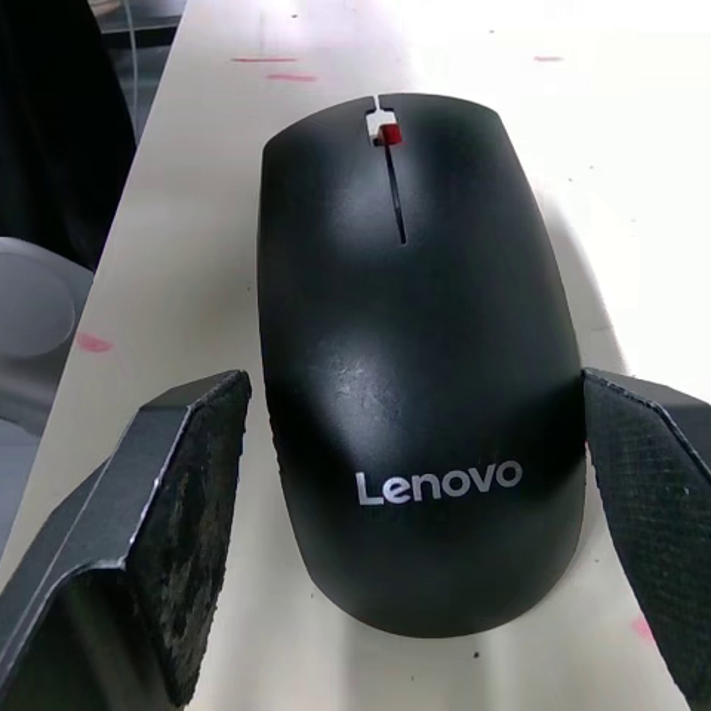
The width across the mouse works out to 5.9 centimeters.
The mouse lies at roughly 9.6 centimeters from the camera.
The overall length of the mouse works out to 10.9 centimeters.
